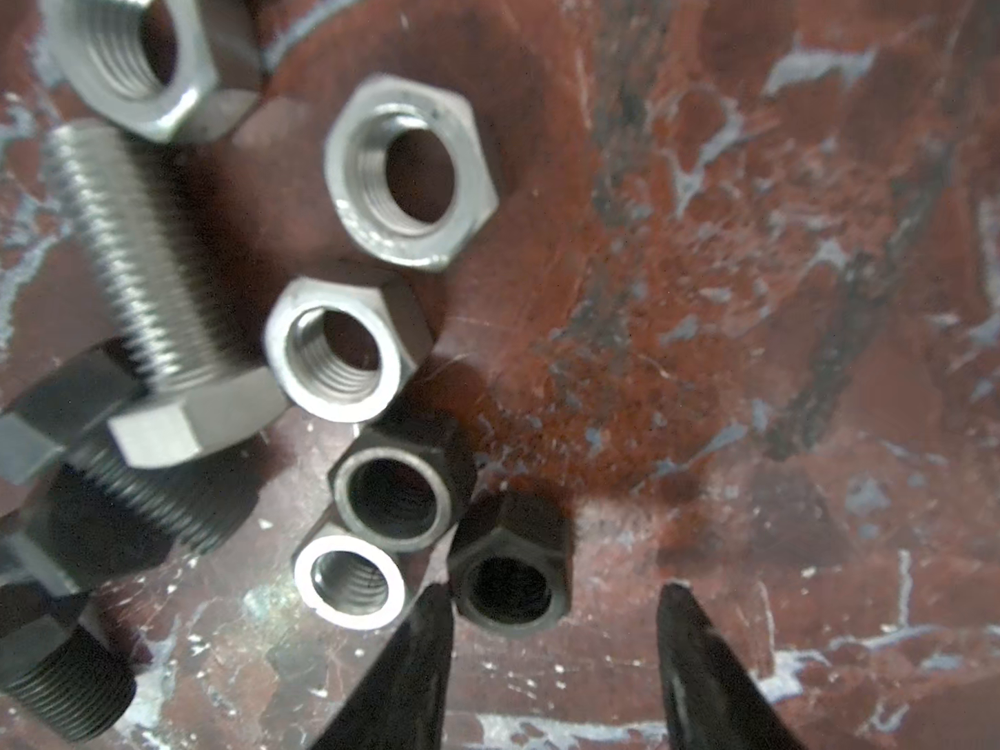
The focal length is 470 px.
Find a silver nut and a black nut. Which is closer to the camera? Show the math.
Silver nut: pixel (394, 107), depth ≈ 6.4 cm
Black nut: pixel (513, 575), depth ≈ 9.9 cm
Comparison: 6.4 < 9.9
Closer to the camera: silver nut
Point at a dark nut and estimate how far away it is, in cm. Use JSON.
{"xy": [72, 541], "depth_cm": 8.6}
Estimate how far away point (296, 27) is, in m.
0.073
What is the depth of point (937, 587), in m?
0.098
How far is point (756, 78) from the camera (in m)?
0.070
